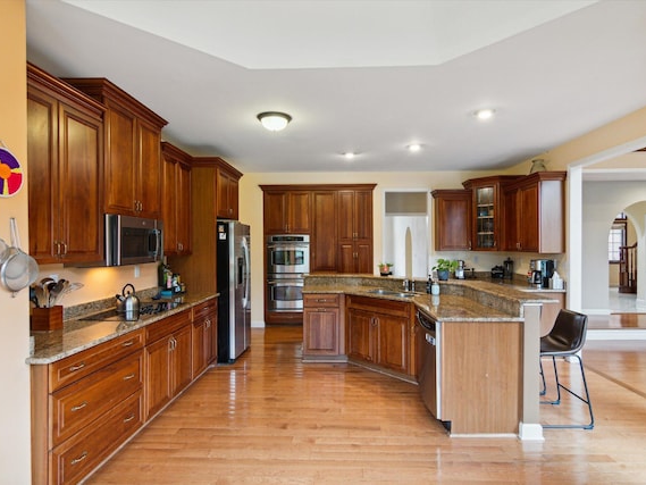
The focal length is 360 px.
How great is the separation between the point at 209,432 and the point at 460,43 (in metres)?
3.30

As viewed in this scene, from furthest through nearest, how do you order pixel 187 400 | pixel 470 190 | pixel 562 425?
pixel 470 190 → pixel 187 400 → pixel 562 425

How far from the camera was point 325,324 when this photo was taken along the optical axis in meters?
4.33

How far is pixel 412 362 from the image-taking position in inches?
140

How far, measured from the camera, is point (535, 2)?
6.54ft

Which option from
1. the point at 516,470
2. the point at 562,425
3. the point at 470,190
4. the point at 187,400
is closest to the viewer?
the point at 516,470

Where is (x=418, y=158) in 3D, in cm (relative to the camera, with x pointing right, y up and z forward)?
(141, 123, 522)

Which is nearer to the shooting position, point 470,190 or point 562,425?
point 562,425

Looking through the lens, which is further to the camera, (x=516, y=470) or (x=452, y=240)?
(x=452, y=240)

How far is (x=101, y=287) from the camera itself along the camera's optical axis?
129 inches

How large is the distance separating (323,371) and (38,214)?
298 cm

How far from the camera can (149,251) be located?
3168 mm

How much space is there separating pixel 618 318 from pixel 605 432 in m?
4.31

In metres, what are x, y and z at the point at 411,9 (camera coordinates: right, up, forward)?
(0.57, 1.49, 2.28)

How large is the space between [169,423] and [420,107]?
3440 millimetres

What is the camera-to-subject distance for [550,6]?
196cm

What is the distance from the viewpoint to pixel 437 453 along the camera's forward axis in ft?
7.97

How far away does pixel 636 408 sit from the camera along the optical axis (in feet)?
9.88

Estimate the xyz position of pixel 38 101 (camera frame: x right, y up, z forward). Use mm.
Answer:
(-1656, 820, 2147)

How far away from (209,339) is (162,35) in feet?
9.87

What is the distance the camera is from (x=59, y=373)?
196cm

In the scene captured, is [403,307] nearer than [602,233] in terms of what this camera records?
Yes

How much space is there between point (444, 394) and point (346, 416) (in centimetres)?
83
